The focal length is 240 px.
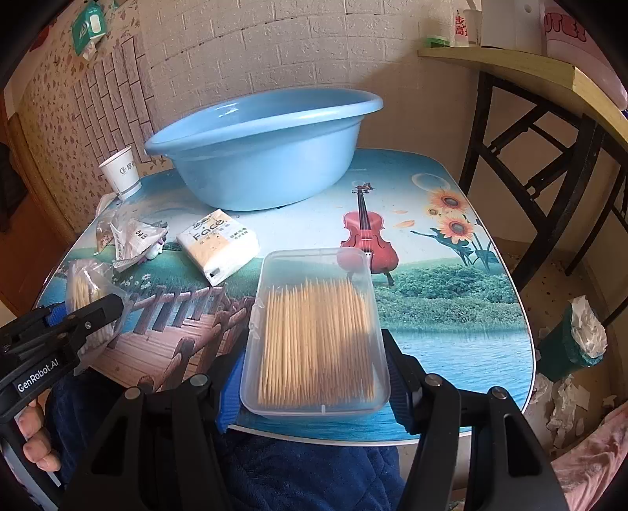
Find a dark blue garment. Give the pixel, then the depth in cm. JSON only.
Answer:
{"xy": [298, 468], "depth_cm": 10.9}

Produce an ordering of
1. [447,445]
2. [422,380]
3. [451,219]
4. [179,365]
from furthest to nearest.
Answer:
[451,219], [179,365], [422,380], [447,445]

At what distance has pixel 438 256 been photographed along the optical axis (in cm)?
16.9

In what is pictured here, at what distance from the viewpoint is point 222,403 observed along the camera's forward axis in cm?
6.5

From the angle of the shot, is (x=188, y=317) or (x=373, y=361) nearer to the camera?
(x=373, y=361)

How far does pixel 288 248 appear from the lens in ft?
0.610

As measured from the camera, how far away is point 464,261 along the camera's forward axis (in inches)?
6.42

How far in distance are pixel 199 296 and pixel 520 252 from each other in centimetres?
125.1

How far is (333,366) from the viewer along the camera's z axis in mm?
98

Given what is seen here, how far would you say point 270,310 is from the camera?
0.401ft

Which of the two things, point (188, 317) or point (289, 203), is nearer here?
point (188, 317)

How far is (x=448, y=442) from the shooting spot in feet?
0.139

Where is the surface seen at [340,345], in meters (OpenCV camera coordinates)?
(0.012, 0.034, 0.105)

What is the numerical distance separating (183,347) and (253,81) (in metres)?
0.744

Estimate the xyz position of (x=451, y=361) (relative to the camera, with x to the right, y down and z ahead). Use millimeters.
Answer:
(78, 52, 114)

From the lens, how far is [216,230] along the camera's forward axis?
0.567 ft

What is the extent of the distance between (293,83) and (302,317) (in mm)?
707

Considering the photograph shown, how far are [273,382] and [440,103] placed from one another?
2.524ft
